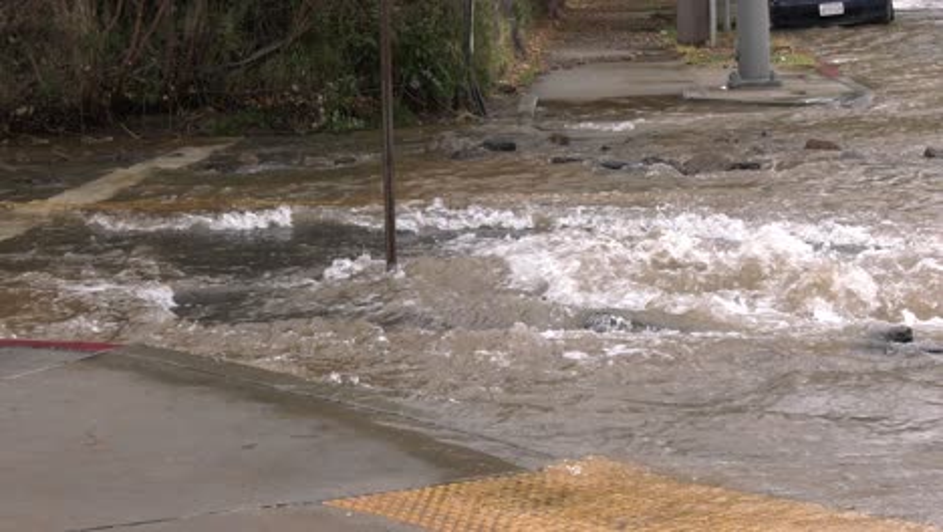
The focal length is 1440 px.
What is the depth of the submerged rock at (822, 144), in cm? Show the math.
Edge pixels: (804, 145), (841, 148)
Real span ≈ 36.4 cm
Apparent span = √((841 - 804)² + (148 - 145)²) = 37 px
Depth = focal length × real span / apparent span = 1440 × 36.4 / 37 = 1416.6 cm
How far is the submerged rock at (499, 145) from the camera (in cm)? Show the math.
Edge pixels: (481, 145), (517, 146)
Real span ≈ 37.3 cm
Apparent span = √((517 - 481)² + (146 - 145)²) = 36 px
Depth = focal length × real span / apparent span = 1440 × 37.3 / 36 = 1492.0 cm
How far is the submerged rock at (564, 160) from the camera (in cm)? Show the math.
Edge pixels: (549, 160), (583, 160)
Real span ≈ 32.9 cm
Apparent span = 583 - 549 = 34 px
Depth = focal length × real span / apparent span = 1440 × 32.9 / 34 = 1393.4 cm
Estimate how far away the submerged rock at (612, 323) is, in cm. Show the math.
Edge pixels: (584, 323), (633, 323)
Real span ≈ 27.7 cm
Apparent span = 633 - 584 = 49 px
Depth = focal length × real span / apparent span = 1440 × 27.7 / 49 = 814.0 cm
